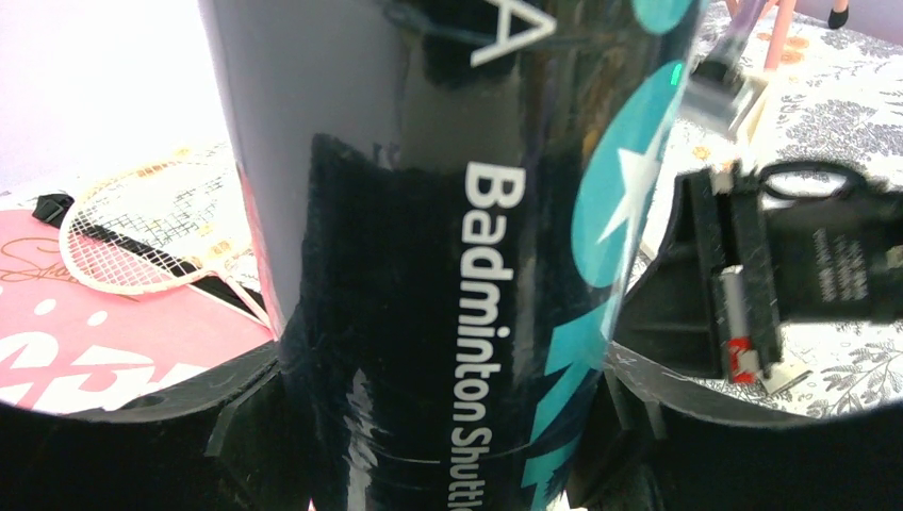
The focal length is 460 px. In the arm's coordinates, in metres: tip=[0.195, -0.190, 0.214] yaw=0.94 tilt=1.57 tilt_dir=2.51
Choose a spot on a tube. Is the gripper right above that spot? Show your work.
Tube: pixel (449, 125)
Going straight down, the gripper lands at: (480, 481)
Error right in the image ≈ 0.011 m (as if seen from straight overhead; perspective puts the point's pixel left of the landing spot)
Error up in the image ≈ -0.038 m (as if seen from straight overhead; perspective puts the point's pixel above the landing spot)
Image right, in the arm's axes = (cos(yaw), sin(yaw)) = (cos(0.94), sin(0.94)) = (0.590, 0.808)
Image up, in the arm's axes = (-sin(yaw), cos(yaw)) = (-0.808, 0.590)
Move = error right * image right + error up * image up = 0.011 * (0.590, 0.808) + (-0.038) * (-0.808, 0.590) = (0.037, -0.014) m
Target = tip + move = (0.195, -0.190) + (0.037, -0.014) = (0.232, -0.204) m
Length of the move = sqrt(0.037^2 + (-0.014)^2) = 0.040 m
Lined up (within 0.02 m)? 0.040 >= 0.02, so no
